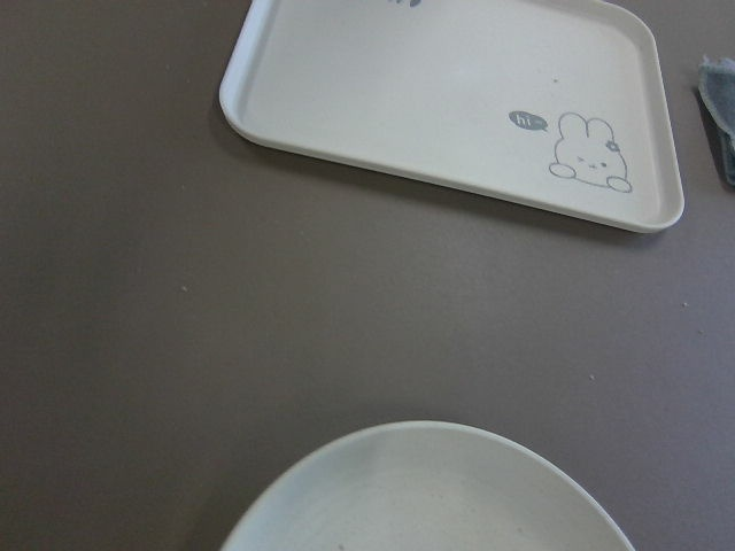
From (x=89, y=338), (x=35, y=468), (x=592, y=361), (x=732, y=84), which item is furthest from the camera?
(x=732, y=84)

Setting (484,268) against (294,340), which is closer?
(294,340)

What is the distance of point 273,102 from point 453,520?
0.863 feet

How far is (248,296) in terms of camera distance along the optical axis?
28.1cm

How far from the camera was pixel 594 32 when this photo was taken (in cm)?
43.2

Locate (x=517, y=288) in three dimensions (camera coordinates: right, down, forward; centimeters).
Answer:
(8.8, 0.6, 31.3)

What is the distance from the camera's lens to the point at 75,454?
23.4 centimetres

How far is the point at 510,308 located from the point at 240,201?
167mm

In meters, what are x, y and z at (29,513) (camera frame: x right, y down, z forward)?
(-0.142, 0.099, 0.222)

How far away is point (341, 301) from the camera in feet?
0.951

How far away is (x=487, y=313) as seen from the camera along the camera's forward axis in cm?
30.2

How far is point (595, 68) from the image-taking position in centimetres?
41.3

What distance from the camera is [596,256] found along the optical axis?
334mm

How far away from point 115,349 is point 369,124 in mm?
203

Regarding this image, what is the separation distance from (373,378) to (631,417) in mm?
143

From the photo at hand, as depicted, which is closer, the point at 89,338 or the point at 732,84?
the point at 89,338

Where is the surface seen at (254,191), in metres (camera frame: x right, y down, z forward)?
(-0.066, -0.051, 0.311)

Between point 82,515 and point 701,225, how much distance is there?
39.7 centimetres

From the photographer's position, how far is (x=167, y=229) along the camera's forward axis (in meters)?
0.290

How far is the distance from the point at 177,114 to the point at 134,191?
0.060 metres

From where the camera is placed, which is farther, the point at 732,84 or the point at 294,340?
the point at 732,84

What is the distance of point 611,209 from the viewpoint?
35.1cm

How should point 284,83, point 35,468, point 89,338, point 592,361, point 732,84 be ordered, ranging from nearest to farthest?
point 35,468 → point 89,338 → point 592,361 → point 284,83 → point 732,84
